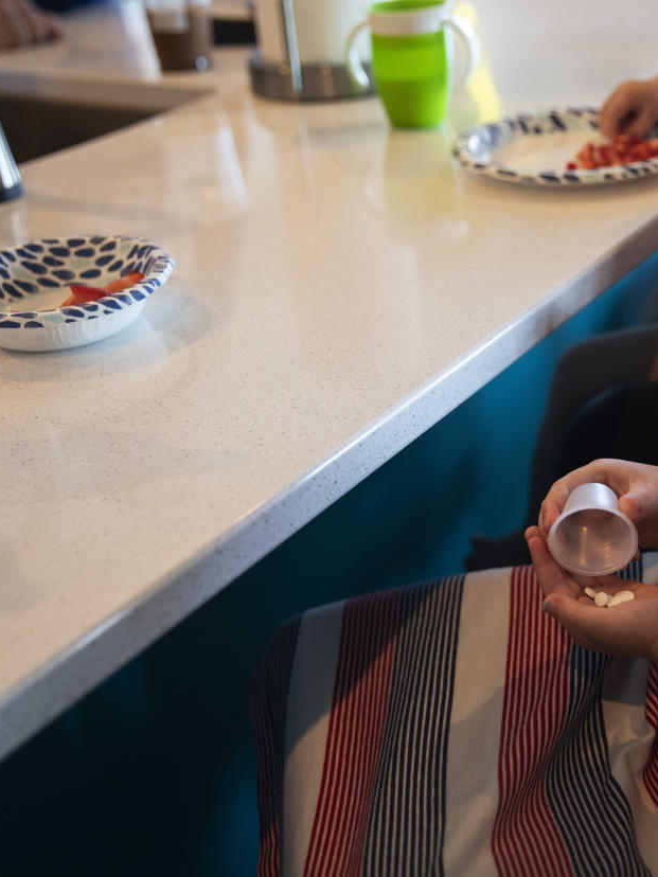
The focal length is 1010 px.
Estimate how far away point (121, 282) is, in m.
0.89
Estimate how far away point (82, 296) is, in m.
0.87
